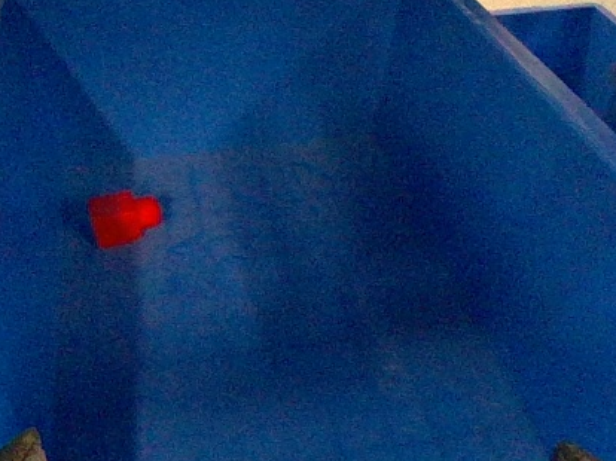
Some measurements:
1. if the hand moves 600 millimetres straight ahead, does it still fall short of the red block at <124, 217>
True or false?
False
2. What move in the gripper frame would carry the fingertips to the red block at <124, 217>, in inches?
Left 4.4 inches, down 4.2 inches, forward 15.7 inches
